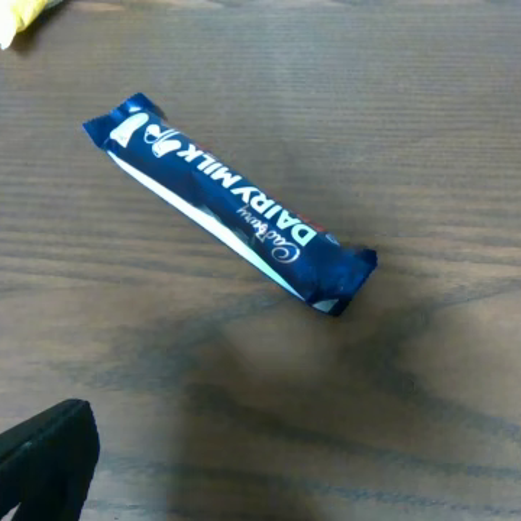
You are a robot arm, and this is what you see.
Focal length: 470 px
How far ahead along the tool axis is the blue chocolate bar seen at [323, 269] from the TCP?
9.9 centimetres
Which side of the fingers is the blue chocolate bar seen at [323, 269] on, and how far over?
Right: 0.7 centimetres
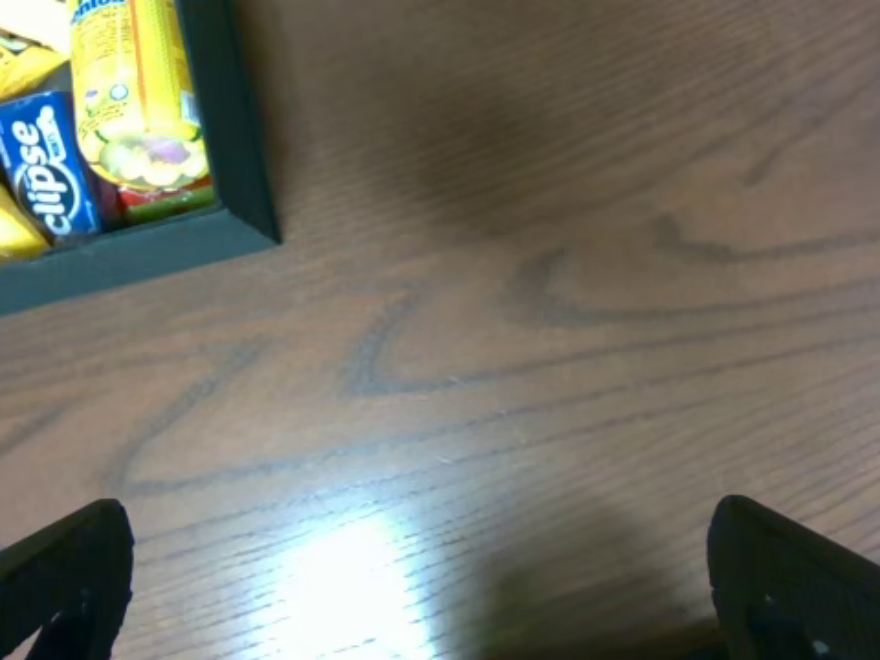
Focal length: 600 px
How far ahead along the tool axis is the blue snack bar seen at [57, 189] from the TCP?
19.2 centimetres
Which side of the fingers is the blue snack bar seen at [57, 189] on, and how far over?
Left: 16.0 centimetres
